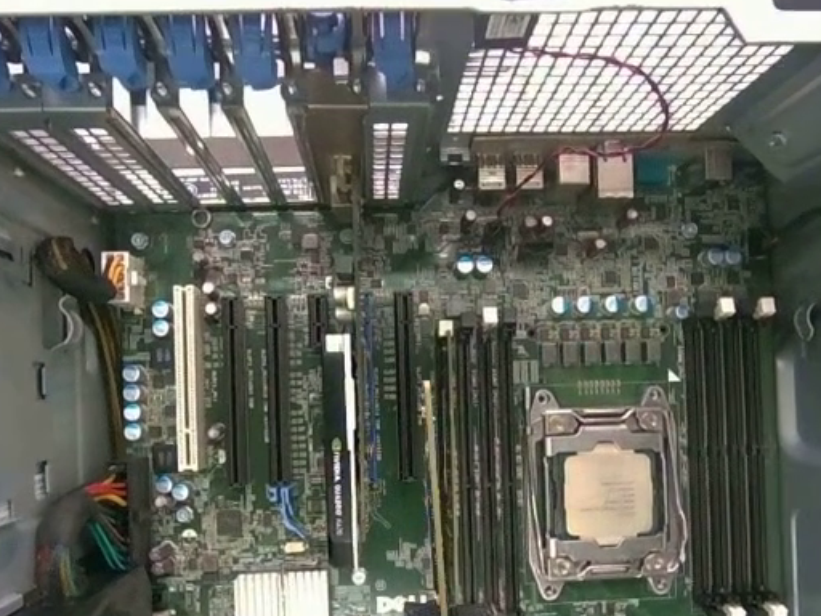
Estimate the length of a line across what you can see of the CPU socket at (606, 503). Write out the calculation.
Real span ≈ 8.3 cm
Opposite edges: (605, 408), (608, 578)
Span in pixels = √((608 − 605)² + (578 − 408)²) = 170 px
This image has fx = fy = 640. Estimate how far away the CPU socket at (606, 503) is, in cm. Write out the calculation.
Distance from the camera = focal length × real span ÷ span in pixels = 640 × 8.3 ÷ 170 = 31.2 cm
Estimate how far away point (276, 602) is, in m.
0.297
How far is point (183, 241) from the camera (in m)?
0.306
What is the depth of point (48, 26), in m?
0.178
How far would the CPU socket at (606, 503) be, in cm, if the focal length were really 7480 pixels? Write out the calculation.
Distance from the camera = focal length × real span ÷ span in pixels = 7480 × 8.3 ÷ 170 = 365.2 cm
